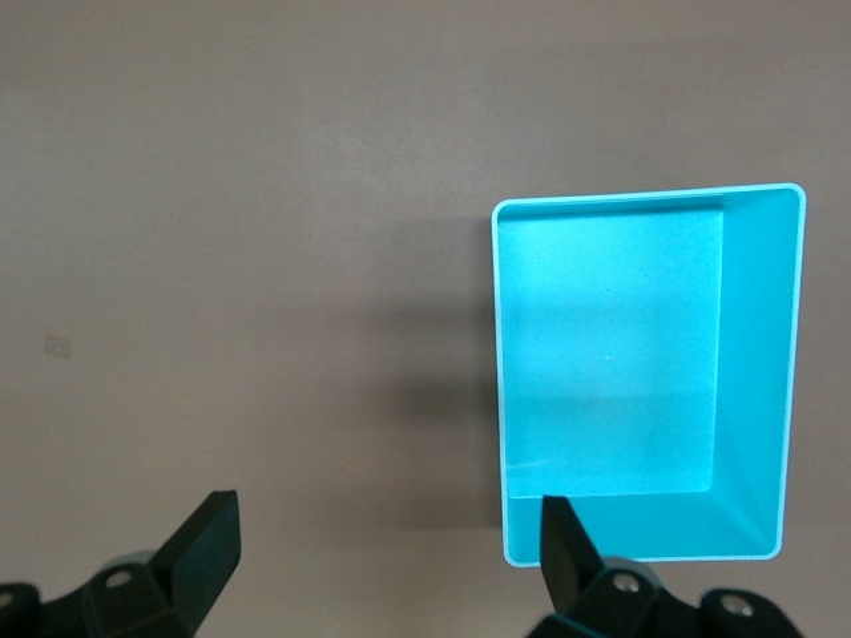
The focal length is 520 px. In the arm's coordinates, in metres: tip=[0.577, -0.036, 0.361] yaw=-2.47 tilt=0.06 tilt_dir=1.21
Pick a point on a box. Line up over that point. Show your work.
Box: pixel (789, 372)
Going straight down, the gripper lands at: (432, 327)
Error right in the picture ≈ 0.297 m
Error up in the picture ≈ -0.023 m
Picture right, in the arm's axes = (cos(yaw), sin(yaw)) = (cos(-2.47), sin(-2.47)) = (-0.783, -0.622)
Picture up, in the arm's axes = (-sin(yaw), cos(yaw)) = (0.622, -0.783)
Move = error right × picture right + error up × picture up = 0.297 × (-0.783, -0.622) + (-0.023) × (0.622, -0.783) = (-0.247, -0.167) m
New position = tip + move = (0.577, -0.036) + (-0.247, -0.167) = (0.330, -0.203) m
Distance to move = √((-0.247)² + (-0.167)²) = 0.298 m
Already lined up (within 0.02 m)? 0.298 ≥ 0.02, so no
